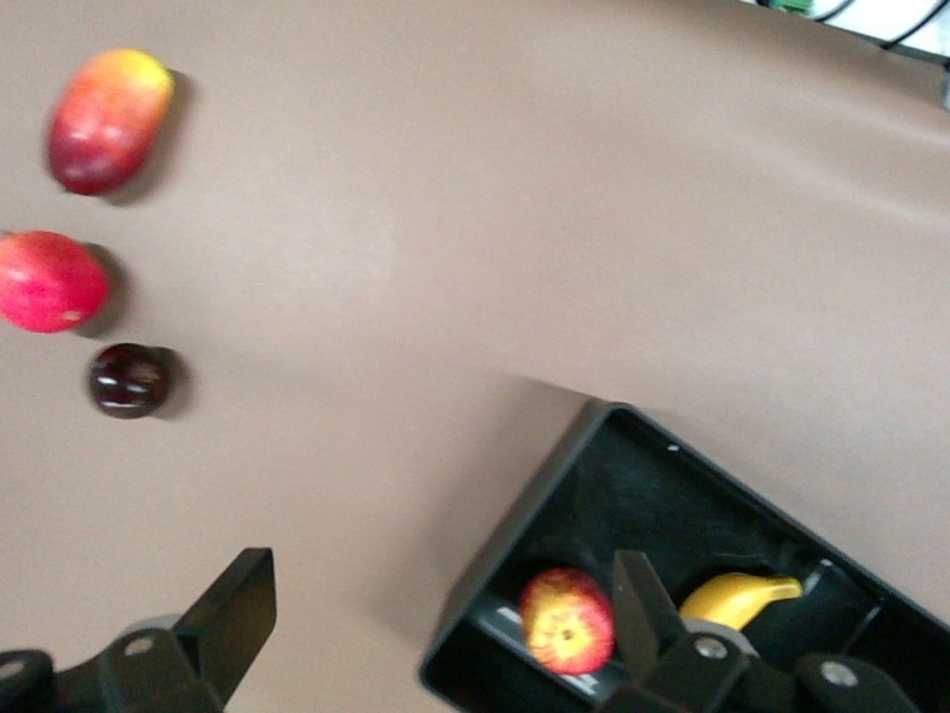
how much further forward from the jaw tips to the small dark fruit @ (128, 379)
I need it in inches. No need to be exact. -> roughly 11 inches
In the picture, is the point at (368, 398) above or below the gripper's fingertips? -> above
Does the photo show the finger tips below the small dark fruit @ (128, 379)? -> yes
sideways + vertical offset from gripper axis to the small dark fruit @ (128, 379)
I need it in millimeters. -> left 261 millimeters, up 25 millimeters
